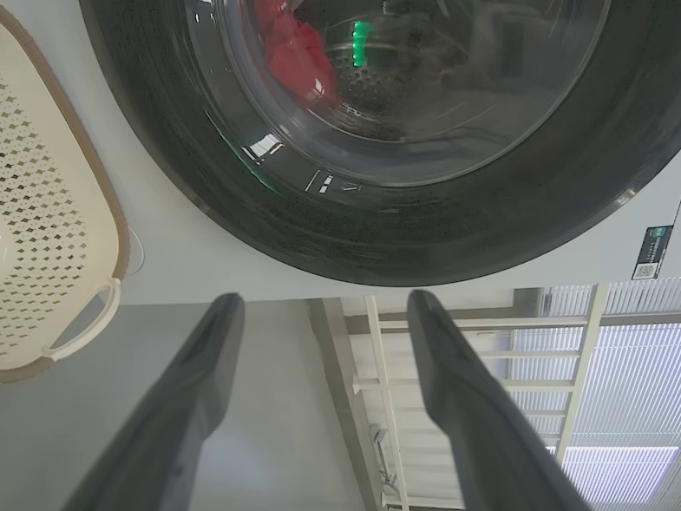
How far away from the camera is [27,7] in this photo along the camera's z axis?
364 millimetres

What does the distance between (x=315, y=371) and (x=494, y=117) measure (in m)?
1.413

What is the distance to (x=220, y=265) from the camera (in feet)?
1.686

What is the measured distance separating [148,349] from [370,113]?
0.549 m

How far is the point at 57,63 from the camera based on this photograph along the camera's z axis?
15.42 inches

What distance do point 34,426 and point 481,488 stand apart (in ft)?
1.997

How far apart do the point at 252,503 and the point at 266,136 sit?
989mm

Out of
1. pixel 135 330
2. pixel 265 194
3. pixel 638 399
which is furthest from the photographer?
pixel 638 399

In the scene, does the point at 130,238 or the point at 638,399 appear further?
the point at 638,399

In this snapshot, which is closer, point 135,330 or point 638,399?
point 135,330

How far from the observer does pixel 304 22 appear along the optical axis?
45.1 cm

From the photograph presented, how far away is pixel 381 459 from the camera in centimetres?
227.5

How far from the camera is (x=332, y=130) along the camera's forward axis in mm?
443

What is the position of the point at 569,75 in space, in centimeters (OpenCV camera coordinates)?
(18.2, -14.3, 34.3)

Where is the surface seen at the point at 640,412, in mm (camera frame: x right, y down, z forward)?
(1316, 691, 1851)

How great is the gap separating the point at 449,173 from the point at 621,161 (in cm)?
13.4

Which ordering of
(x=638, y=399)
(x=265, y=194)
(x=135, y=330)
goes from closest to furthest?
(x=265, y=194), (x=135, y=330), (x=638, y=399)

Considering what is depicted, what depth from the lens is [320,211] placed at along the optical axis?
0.404m

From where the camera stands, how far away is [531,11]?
35.6cm

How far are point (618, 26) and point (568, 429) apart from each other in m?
2.038

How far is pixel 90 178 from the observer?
1.463 feet

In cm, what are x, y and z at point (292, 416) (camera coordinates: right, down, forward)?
(-15.7, 53.5, 137.6)

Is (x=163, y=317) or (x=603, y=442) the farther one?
(x=603, y=442)
